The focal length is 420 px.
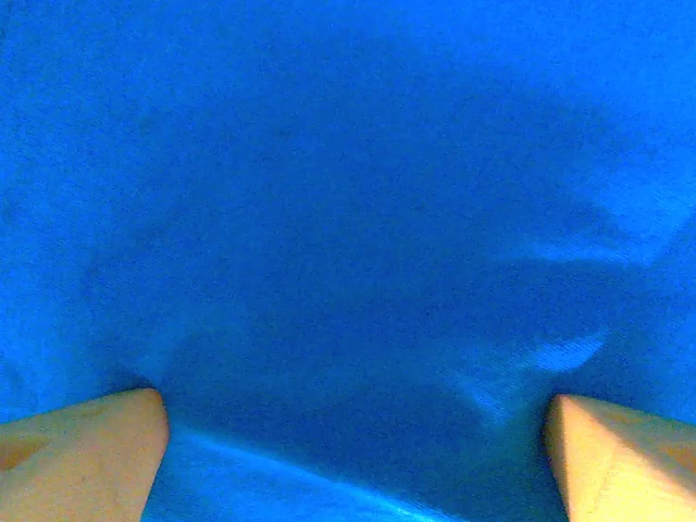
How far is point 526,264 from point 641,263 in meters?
0.023

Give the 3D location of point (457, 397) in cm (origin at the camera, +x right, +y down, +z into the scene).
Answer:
(2.3, 2.9, 8.9)

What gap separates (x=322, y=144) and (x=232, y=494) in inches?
3.11

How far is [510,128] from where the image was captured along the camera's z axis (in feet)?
0.260

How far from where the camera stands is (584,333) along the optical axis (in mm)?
86

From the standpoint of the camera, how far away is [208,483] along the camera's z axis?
94 mm

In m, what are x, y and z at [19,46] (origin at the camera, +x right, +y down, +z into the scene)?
(-0.062, -0.040, 0.079)

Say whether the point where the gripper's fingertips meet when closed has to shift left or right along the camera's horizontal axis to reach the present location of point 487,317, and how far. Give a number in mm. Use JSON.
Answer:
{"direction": "right", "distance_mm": 27}

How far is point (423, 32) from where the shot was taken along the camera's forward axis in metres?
0.077

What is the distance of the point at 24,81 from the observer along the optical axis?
0.263 ft

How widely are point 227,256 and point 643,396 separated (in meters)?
0.091

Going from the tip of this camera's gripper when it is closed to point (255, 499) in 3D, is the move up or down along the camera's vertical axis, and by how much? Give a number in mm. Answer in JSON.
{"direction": "down", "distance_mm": 20}

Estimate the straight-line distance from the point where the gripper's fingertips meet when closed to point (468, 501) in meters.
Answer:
0.032

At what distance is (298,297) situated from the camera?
8.6 centimetres

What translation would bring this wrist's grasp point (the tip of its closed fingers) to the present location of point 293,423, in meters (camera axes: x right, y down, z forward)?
(-0.013, 0.001, -0.002)

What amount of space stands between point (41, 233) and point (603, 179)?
0.367 feet

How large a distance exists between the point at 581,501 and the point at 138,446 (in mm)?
87

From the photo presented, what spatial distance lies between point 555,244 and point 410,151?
0.111 ft

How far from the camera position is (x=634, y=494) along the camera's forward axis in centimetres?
6.6

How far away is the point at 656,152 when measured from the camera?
0.079 metres

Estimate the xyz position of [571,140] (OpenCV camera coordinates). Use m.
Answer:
(0.042, -0.023, 0.079)

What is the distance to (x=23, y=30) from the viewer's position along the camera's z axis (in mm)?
79
